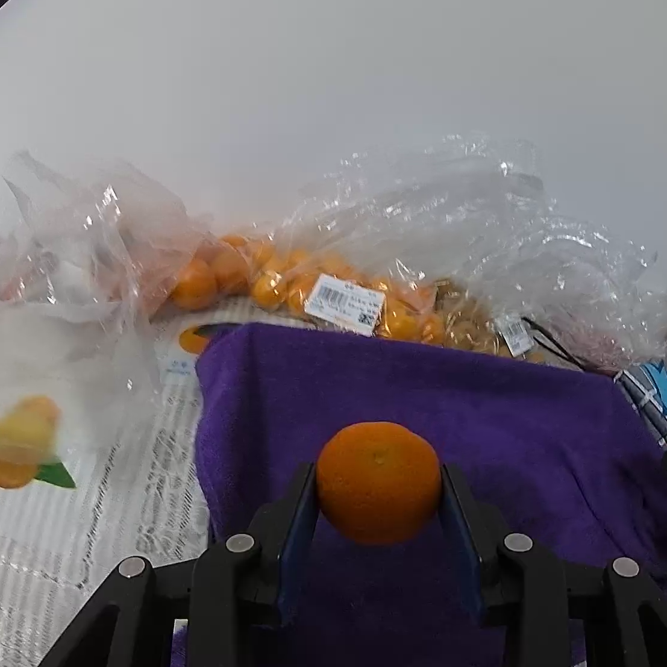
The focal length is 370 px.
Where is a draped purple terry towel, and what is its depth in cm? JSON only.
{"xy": [382, 644], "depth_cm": 12.7}
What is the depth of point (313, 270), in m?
0.296
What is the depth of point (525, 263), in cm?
36.0
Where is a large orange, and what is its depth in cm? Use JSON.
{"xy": [378, 475], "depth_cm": 10.3}
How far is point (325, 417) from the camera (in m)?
0.216
